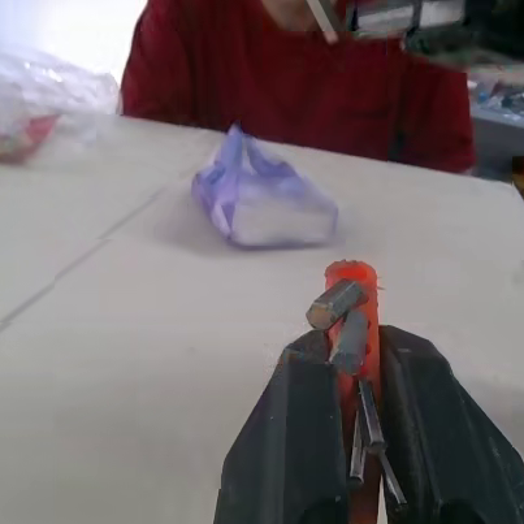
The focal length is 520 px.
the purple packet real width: 106 millimetres
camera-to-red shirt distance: 780 millimetres
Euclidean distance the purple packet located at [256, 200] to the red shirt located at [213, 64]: 491 millimetres
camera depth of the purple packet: 394 millimetres
